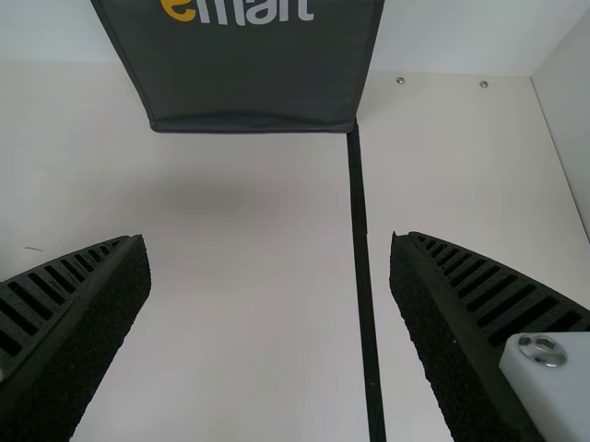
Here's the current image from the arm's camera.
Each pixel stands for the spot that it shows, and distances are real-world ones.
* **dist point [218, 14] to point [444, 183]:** 35.8 cm
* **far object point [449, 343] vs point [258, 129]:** point [258, 129]
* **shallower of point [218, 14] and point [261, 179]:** point [218, 14]
